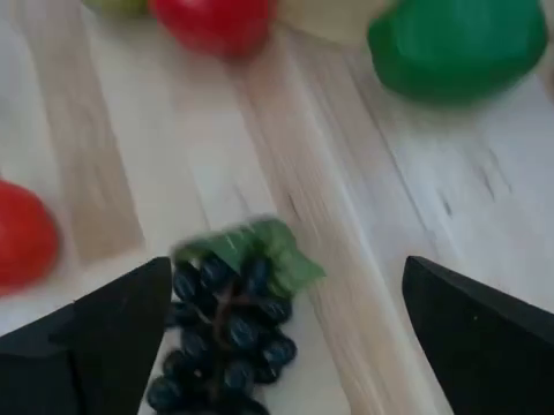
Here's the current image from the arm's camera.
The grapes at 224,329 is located 9 cm from the end effector's fingertips.
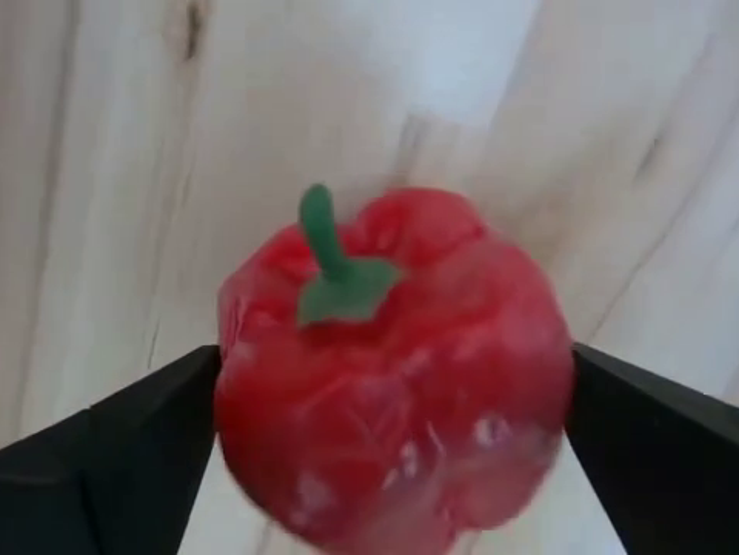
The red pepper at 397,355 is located 3 cm from the end effector's fingertips.
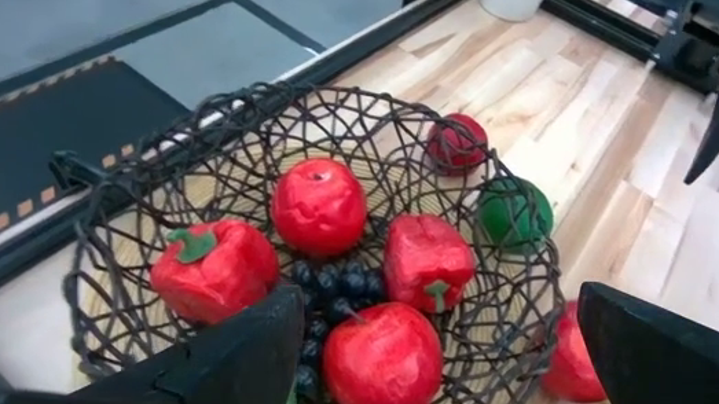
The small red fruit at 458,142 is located 29 cm from the end effector's fingertips.
